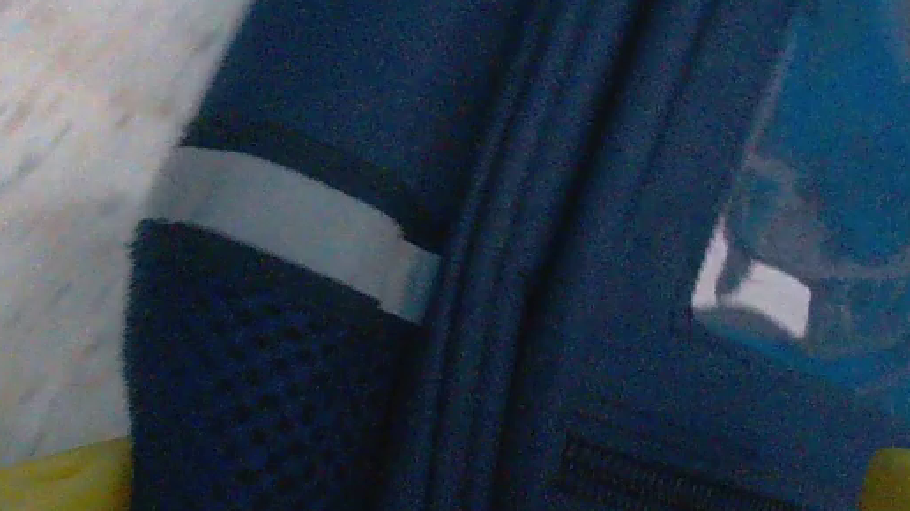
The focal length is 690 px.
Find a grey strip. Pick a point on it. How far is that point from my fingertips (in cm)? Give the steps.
Where the fingertips would meet: at (518, 482), depth ≈ 9.3 cm
Grey strip: at (256, 203), depth ≈ 9.2 cm
Forward = object depth - fingertip depth = 9.2 - 9.3 = -0.1 cm
Right of the fingertips ≈ -3.5 cm
Down from the fingertips ≈ -3.8 cm
Total distance = √(forward² + right² + down²) = √((-0.1)² + (-3.5)² + (-3.8)²) = 5.2 cm
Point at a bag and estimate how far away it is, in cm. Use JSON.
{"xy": [477, 311], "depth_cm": 11.1}
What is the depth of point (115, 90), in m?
0.10
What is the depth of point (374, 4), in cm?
10.4
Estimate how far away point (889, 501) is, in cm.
8.7
